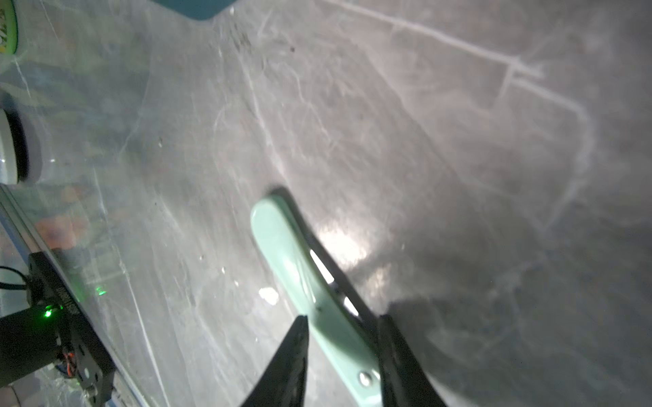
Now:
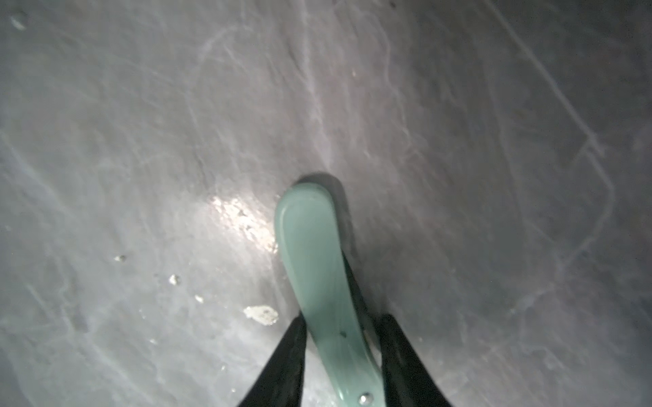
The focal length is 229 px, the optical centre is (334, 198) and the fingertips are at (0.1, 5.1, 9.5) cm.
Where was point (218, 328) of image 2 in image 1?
[249, 306]
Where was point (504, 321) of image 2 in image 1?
[487, 307]
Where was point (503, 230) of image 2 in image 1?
[440, 196]
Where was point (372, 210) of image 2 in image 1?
[317, 200]
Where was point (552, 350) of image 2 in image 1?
[584, 355]
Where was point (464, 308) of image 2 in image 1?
[428, 289]
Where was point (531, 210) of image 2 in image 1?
[467, 165]
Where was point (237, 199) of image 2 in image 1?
[242, 210]
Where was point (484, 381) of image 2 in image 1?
[489, 389]
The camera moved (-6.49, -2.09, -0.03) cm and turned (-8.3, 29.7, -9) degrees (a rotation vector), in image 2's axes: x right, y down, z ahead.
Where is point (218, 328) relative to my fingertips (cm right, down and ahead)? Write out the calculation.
In image 1: (249, 306)
Lens distortion: small
Without the rotation = (249, 306) rotated by (8.3, -29.7, 9) degrees = (52, 275)
Parallax in x = 52 - 218 = -166 px
Pixels from centre = 52 - 334 = -282 px
Depth = (focal length * move right - pixels from centre * move ahead) / parallax = (229 * (-6.49) - (-282) * (-0.03)) / (-166) = (-1486.21 - 8.46) / (-166) = -1494.67 / (-166) = 9.0 cm
Right of the camera ≈ -4.6 cm
Down from the camera ≈ 4.8 cm
From the fingertips = (right, down, depth) - fingertips = (-4.6, 4.8, 9.0) - (0.1, 5.1, 9.5) = (-4.7, -0.3, -0.5) cm
Between the fingers? maybe
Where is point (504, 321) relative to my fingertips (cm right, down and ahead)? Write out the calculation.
In image 1: (487, 307)
Lens distortion: small
Without the rotation = (487, 307) rotated by (8.3, -29.7, 9) degrees = (335, 265)
Parallax in x = 335 - 504 = -169 px
Pixels from centre = 335 - 334 = 1 px
Depth = (focal length * move right - pixels from centre * move ahead) / parallax = (229 * (-6.49) - 1 * (-0.03)) / (-169) = (-1486.21 - (-0.03)) / (-169) = -1486.18 / (-169) = 8.8 cm
Right of the camera ≈ 6.5 cm
Down from the camera ≈ 4.5 cm
From the fingertips = (right, down, depth) - fingertips = (6.5, 4.5, 8.8) - (0.1, 5.1, 9.5) = (6.4, -0.6, -0.7) cm
Between the fingers? no
